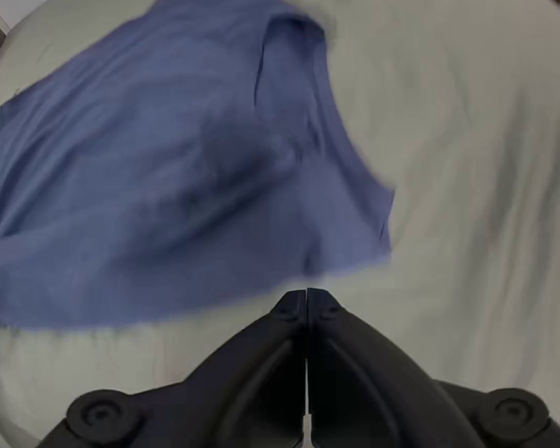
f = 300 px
Which sits in front relative to the camera, the point at (507, 111) or the point at (249, 364)? Tell me briefly.
The point at (249, 364), it seems.
Which sits in front relative to the camera, the point at (204, 229) or the shirt @ (148, 139)? Tell me briefly.
The point at (204, 229), it seems.
Which sits in front relative to the camera, the point at (209, 242) or the point at (103, 39)? Tell me briefly.
The point at (209, 242), it seems.
Which sits in front relative to the camera, the point at (508, 198) or the point at (264, 352)? Tell me briefly.
The point at (264, 352), it seems.
